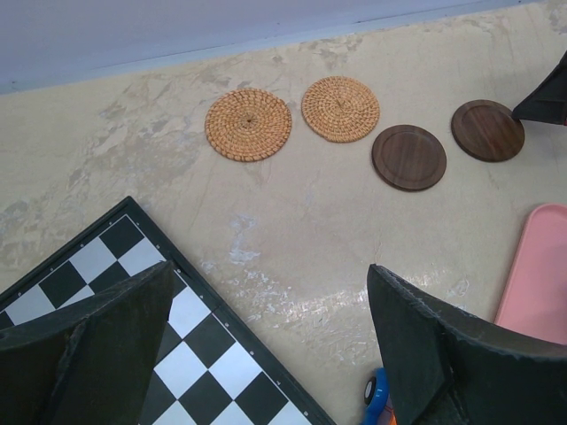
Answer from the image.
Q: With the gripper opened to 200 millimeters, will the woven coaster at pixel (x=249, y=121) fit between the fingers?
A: yes
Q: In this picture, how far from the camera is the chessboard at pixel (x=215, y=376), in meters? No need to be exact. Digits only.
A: 0.31
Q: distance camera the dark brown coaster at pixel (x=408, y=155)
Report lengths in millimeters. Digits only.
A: 414
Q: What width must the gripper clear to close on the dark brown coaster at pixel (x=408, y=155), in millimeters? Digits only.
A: 89
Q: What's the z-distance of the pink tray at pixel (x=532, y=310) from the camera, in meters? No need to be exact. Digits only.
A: 0.35
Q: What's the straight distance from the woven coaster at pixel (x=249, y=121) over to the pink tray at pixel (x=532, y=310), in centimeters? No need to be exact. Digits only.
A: 38
